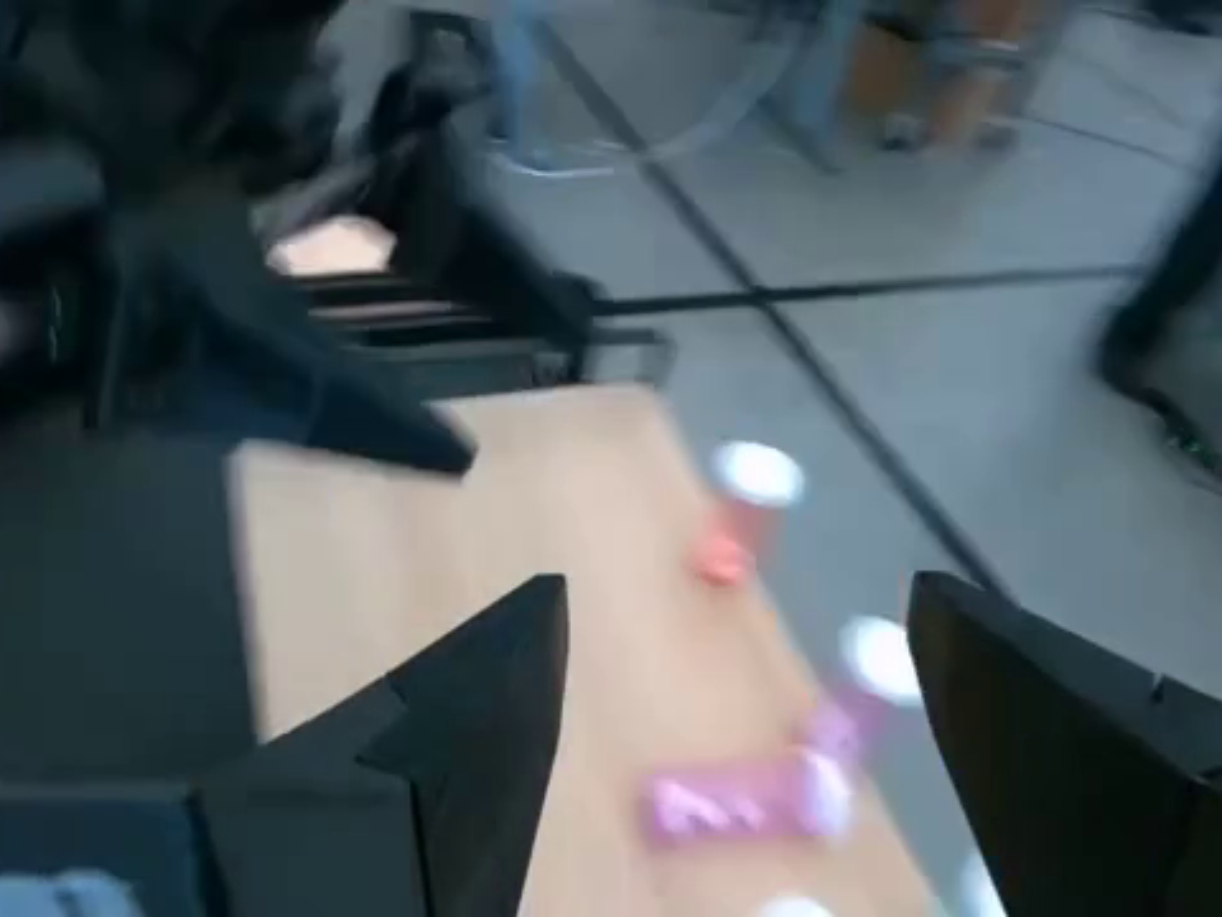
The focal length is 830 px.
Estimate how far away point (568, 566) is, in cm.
33.9
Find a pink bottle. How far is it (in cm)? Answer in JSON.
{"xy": [775, 798], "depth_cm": 29.0}
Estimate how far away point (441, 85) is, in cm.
24.7
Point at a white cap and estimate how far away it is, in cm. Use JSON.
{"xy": [877, 658], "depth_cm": 26.7}
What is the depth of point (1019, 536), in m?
1.93
